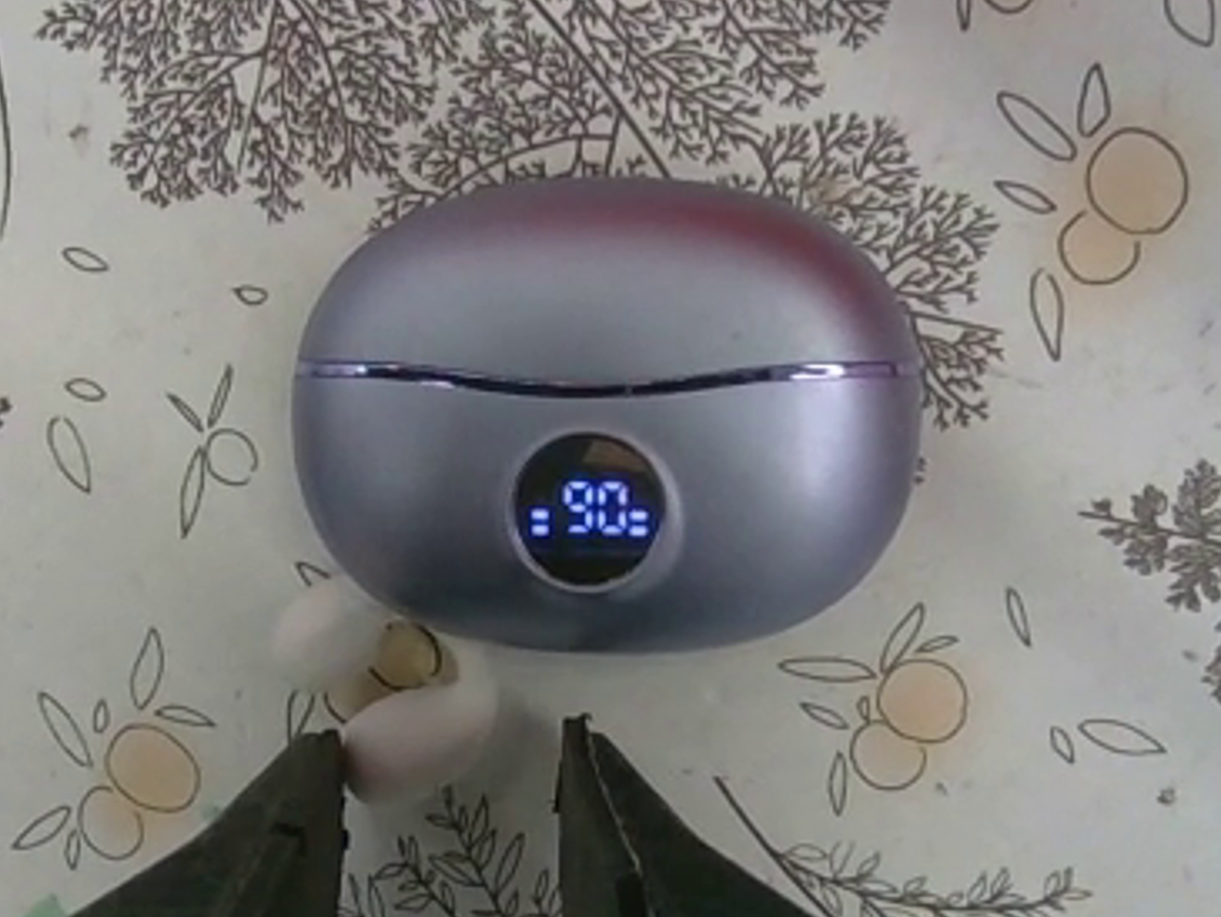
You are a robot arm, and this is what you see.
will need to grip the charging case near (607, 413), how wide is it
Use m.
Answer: 0.061
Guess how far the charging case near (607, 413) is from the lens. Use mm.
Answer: 123
